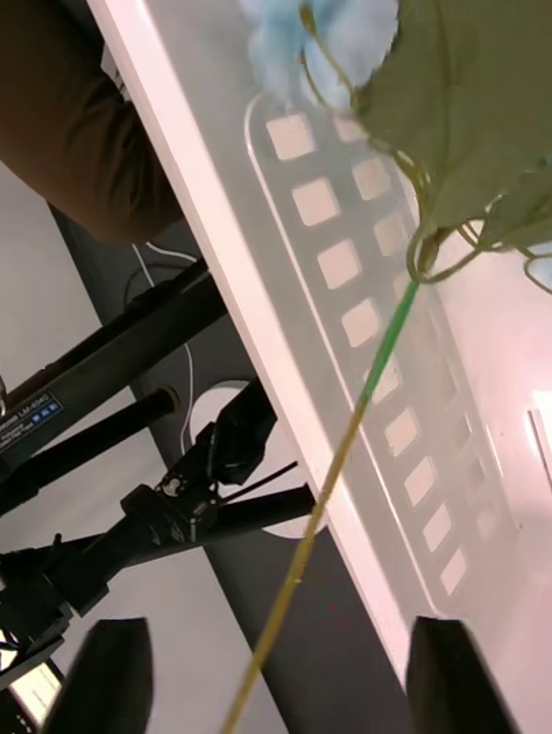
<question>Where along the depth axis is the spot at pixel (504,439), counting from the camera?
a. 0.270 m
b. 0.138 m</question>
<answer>a</answer>
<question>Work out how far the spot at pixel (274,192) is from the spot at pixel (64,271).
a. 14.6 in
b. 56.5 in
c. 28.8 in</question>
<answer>b</answer>
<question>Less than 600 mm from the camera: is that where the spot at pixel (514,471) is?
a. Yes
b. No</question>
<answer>a</answer>
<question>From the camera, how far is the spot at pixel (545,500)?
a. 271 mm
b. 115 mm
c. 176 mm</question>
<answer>a</answer>
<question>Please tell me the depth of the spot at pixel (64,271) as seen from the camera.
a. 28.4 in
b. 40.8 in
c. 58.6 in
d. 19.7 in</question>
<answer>c</answer>
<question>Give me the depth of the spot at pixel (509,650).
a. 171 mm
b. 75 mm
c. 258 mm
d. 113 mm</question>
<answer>c</answer>
